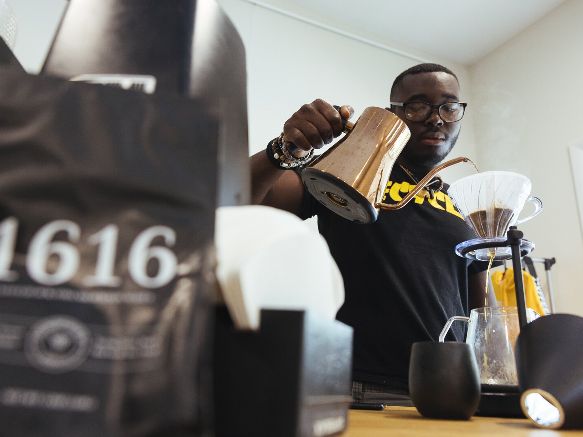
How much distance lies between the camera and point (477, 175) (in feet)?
2.86

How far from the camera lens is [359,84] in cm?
236

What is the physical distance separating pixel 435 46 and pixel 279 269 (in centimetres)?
265

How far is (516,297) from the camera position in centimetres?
56

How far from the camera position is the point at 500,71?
8.35 feet

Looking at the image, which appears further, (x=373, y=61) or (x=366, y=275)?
(x=373, y=61)

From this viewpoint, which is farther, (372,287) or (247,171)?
(372,287)

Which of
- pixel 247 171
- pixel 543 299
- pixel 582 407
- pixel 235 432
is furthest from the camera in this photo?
pixel 543 299

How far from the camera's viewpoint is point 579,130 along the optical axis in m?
2.11

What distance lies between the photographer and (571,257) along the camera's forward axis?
2.06 meters

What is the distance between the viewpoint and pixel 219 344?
21cm

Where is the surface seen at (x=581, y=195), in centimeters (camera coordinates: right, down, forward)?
(120, -9, 205)

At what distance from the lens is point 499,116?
254 centimetres

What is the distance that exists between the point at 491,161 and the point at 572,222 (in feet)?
1.81

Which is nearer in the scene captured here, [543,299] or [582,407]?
[582,407]

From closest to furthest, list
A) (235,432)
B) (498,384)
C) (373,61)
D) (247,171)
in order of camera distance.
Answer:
(235,432) → (247,171) → (498,384) → (373,61)

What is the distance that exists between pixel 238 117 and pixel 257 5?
2.06 meters

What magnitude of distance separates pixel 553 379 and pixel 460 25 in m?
2.36

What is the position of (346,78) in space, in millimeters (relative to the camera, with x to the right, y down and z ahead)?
(261, -666, 2332)

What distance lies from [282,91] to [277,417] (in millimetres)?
2026

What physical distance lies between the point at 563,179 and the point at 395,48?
3.37 feet

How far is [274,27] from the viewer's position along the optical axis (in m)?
2.20

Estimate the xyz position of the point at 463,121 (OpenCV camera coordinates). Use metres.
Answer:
(0.92, -0.52, 2.63)
